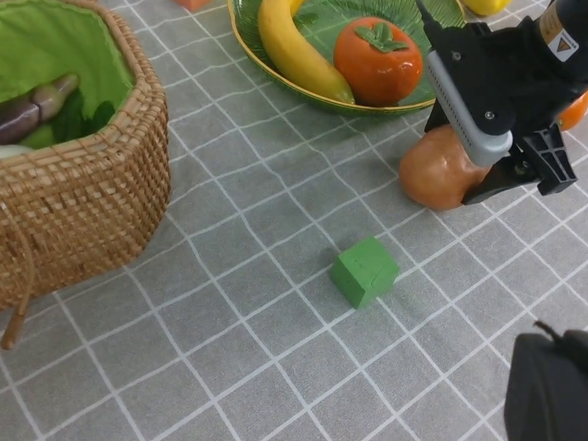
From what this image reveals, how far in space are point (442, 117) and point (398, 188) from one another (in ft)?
0.276

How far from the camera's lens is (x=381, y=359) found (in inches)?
17.53

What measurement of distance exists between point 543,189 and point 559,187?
0.035 ft

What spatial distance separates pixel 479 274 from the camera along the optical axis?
1.657 ft

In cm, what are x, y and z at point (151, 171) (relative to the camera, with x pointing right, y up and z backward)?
(-9.5, 3.2, -40.4)

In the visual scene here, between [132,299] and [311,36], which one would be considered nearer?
[132,299]

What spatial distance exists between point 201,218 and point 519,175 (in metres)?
0.251

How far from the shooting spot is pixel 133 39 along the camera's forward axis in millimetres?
418

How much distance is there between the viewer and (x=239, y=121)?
1.874 feet

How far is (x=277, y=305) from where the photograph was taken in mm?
459

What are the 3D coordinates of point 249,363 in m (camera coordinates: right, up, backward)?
(-0.031, -0.102, -0.428)

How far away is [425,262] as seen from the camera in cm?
50.5

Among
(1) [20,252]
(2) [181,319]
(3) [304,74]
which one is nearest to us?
(1) [20,252]

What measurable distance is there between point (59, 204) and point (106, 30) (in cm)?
13.5

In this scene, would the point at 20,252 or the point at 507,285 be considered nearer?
the point at 20,252

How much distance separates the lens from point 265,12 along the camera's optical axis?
0.597 metres

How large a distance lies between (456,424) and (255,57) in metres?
0.361

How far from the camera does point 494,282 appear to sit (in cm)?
50.3

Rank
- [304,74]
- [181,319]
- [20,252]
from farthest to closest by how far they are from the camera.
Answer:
1. [304,74]
2. [181,319]
3. [20,252]

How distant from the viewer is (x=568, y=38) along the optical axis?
0.374 m

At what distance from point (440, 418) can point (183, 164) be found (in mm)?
297

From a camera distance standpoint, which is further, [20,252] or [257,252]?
[257,252]

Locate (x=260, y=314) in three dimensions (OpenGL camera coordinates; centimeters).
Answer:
(-2.5, -7.1, -45.3)
